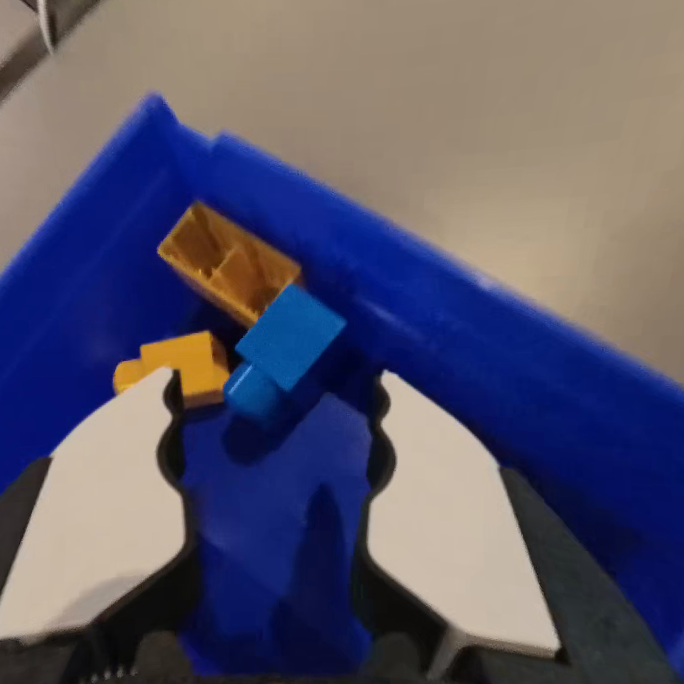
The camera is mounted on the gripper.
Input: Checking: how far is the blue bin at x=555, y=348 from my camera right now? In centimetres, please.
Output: The depth is 15.5 centimetres.
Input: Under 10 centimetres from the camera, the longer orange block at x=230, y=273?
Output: No
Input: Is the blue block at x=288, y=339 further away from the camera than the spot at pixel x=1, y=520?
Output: Yes
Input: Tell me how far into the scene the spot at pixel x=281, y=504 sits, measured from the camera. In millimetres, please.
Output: Approximately 226 millimetres.
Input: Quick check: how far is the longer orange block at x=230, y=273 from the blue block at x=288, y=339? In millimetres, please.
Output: The distance is about 50 millimetres.
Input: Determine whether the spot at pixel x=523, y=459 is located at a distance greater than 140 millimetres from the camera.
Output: Yes
